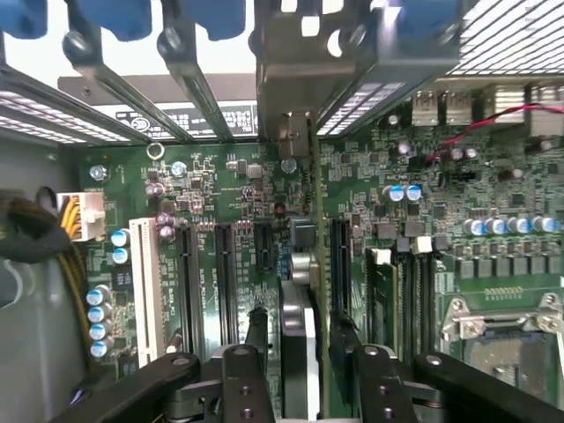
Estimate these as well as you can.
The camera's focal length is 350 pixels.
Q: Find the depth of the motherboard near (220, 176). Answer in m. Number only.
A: 0.184
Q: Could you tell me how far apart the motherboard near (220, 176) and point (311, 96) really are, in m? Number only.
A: 0.092
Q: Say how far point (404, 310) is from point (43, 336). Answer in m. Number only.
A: 0.180
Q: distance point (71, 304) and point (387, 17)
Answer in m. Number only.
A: 0.190
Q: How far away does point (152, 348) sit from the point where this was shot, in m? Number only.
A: 0.175
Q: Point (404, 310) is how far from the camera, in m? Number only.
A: 0.191
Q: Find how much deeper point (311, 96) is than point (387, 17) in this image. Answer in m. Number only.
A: 0.029
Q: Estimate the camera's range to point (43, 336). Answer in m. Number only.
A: 0.157
